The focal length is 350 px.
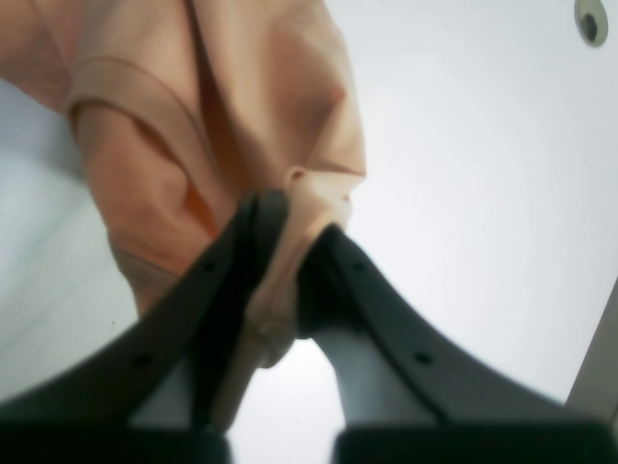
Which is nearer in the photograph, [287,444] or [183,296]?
[183,296]

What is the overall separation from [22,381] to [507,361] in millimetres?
475

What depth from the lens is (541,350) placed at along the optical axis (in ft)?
1.487

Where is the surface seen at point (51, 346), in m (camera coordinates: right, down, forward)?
(-0.175, 0.078, 0.227)

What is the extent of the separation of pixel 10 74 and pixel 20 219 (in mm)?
89

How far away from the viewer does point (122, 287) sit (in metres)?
0.242

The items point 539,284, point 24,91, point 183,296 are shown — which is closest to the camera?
point 183,296

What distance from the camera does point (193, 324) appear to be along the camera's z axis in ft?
0.214

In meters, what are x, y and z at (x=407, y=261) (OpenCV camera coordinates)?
(0.095, 0.029, 0.351)

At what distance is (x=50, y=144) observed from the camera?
0.216m

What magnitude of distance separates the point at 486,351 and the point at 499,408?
41.4 centimetres

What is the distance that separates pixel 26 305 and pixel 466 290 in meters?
0.392

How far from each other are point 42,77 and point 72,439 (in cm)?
24.4

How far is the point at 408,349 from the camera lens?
6.2 centimetres

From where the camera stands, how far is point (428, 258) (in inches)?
14.23

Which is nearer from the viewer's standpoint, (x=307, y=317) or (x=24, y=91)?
(x=307, y=317)

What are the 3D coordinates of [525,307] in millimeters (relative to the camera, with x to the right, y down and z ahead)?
(254, 89, 432)

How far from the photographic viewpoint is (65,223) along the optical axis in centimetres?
22.5

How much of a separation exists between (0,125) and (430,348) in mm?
269

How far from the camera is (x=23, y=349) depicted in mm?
220

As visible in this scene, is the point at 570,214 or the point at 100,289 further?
the point at 570,214

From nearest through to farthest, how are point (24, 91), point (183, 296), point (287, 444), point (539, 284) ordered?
1. point (183, 296)
2. point (24, 91)
3. point (287, 444)
4. point (539, 284)

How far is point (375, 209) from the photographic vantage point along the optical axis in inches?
12.91
